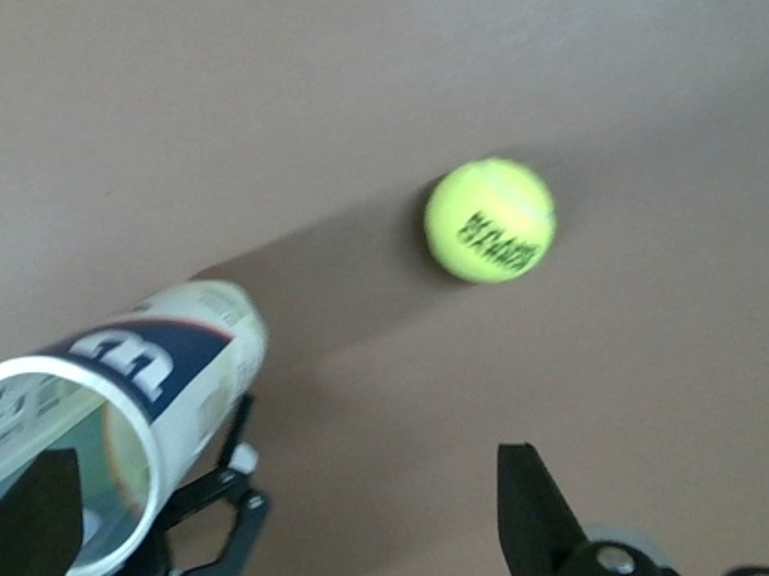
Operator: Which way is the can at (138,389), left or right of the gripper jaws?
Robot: left
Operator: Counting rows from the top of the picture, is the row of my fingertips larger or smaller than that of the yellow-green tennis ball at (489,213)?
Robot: larger
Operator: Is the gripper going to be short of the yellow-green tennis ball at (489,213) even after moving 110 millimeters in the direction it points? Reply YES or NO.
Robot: YES
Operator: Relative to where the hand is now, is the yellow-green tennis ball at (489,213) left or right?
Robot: right
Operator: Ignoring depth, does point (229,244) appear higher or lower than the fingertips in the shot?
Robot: higher
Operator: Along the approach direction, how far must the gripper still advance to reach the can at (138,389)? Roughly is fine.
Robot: approx. 8 centimeters
